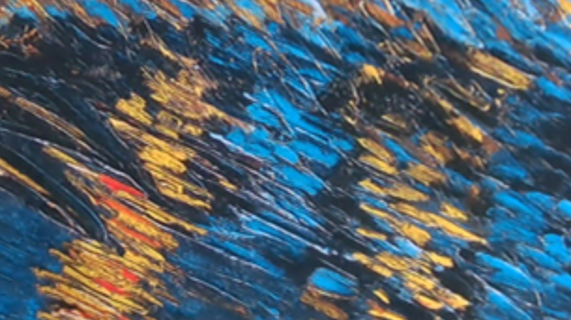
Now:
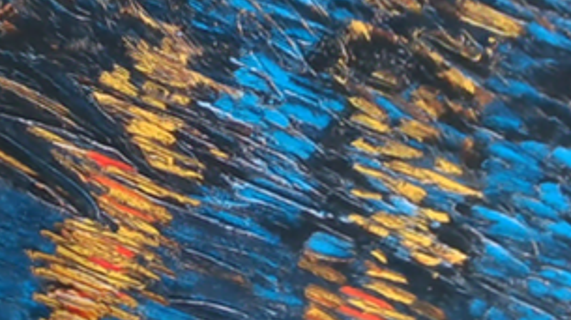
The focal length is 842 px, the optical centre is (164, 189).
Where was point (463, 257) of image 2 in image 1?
[465, 303]
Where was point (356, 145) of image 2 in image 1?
[363, 185]
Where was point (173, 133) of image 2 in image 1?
[184, 162]
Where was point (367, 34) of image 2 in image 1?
[379, 78]
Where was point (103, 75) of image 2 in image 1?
[120, 102]
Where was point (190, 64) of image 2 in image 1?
[204, 97]
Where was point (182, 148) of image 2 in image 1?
[192, 178]
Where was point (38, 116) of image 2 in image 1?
[54, 138]
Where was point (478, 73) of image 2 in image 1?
[486, 123]
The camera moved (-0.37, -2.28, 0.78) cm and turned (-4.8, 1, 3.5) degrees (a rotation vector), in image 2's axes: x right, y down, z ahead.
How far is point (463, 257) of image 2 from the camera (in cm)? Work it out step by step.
Same point in image 1: (465, 303)
Lens distortion: small
Without the rotation = (465, 303) rotated by (4.8, -1, -3.5) degrees = (451, 214)
Parallax in y = 214 - 257 = -43 px
Pixels from centre = 214 - 189 = 25 px
Depth = (focal length * move down - pixels from centre * move ahead) / parallax = (842 * (-2.28) - 25 * 0.78) / (-43) = (-1919.76 - 19.5) / (-43) = -1939.26 / (-43) = 45.1 cm
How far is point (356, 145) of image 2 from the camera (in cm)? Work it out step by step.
Same point in image 1: (363, 185)
Lens distortion: small
Without the rotation = (363, 185) rotated by (4.8, -1, -3.5) degrees = (346, 103)
Parallax in y = 103 - 145 = -42 px
Pixels from centre = 103 - 189 = -86 px
Depth = (focal length * move down - pixels from centre * move ahead) / parallax = (842 * (-2.28) - (-86) * 0.78) / (-42) = (-1919.76 - (-67.08)) / (-42) = -1852.68 / (-42) = 44.1 cm
